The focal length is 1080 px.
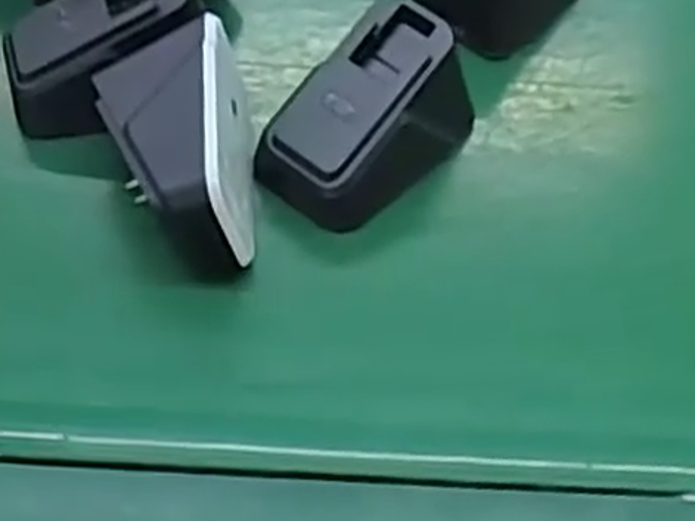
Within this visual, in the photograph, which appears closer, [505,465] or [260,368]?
[505,465]

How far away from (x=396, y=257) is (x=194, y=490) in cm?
10.5

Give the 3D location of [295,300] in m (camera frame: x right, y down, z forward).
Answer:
(-0.016, 0.012, 0.340)

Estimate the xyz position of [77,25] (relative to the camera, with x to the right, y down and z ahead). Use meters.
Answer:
(-0.083, -0.072, 0.334)

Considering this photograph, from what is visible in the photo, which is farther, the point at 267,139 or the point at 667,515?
the point at 267,139

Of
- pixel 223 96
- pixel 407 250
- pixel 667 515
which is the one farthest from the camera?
pixel 407 250

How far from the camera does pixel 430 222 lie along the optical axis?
1.155 feet

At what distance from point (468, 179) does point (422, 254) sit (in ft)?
0.10

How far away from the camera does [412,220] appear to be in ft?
1.15

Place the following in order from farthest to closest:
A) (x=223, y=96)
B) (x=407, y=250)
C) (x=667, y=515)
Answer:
(x=407, y=250), (x=223, y=96), (x=667, y=515)

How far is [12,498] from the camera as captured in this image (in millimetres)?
279

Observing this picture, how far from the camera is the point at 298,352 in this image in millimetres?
334

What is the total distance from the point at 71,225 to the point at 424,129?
11.2 cm

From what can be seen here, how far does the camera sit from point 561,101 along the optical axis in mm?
366

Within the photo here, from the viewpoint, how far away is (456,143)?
1.131 feet

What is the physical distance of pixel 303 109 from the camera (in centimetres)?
32.4

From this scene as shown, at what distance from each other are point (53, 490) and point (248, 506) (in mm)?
50

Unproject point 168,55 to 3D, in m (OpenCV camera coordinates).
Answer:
(-0.051, -0.059, 0.311)

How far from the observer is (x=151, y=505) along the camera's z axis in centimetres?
28.0

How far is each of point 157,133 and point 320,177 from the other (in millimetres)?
50

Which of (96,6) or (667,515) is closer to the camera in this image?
(667,515)

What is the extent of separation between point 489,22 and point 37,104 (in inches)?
5.98

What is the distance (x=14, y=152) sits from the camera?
0.34 m
